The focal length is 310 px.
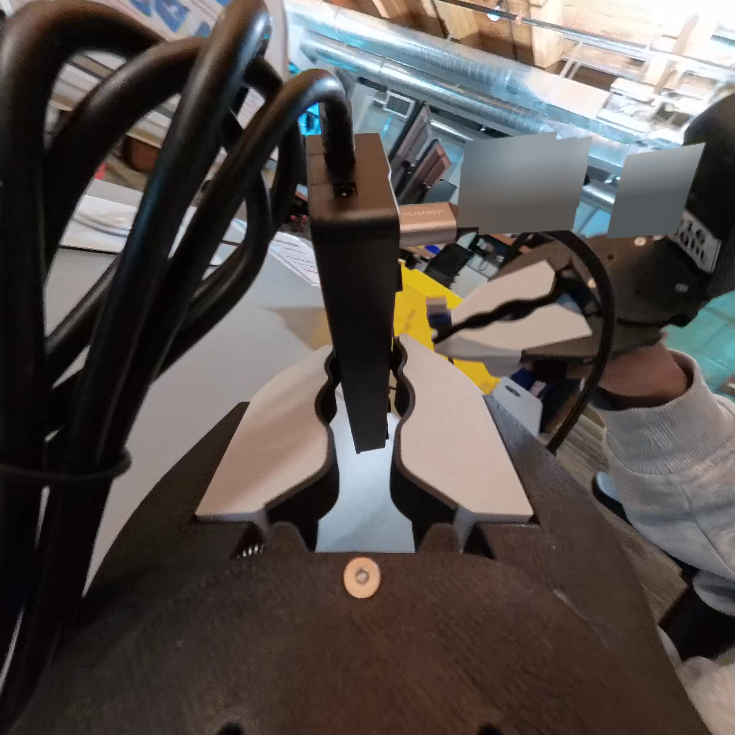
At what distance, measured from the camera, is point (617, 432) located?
0.880 ft

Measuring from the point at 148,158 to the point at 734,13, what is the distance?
186.53 inches

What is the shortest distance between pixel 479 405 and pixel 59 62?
10.3 cm

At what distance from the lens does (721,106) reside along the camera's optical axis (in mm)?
124

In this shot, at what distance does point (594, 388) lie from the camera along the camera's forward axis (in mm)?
193

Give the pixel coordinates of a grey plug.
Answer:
(427,223)

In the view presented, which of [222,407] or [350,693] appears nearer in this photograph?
[350,693]

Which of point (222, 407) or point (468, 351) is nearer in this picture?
point (468, 351)

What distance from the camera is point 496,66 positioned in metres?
3.874

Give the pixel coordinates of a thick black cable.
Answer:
(334, 119)

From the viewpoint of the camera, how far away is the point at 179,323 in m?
0.055

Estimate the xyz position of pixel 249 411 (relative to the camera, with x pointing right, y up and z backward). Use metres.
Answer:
(-0.034, -0.013, -0.090)

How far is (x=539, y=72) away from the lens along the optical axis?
370.1 cm

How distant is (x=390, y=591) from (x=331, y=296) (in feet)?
0.220

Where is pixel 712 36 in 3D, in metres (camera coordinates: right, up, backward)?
(2.085, 2.001, -1.865)

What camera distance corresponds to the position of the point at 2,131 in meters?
0.035

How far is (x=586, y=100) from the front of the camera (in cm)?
355.8

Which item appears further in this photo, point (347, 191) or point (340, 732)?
point (347, 191)

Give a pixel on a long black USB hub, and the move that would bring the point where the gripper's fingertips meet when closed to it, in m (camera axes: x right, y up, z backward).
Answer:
(354, 270), offset (-0.002, 0.016, 0.066)

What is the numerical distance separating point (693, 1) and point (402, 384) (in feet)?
10.523
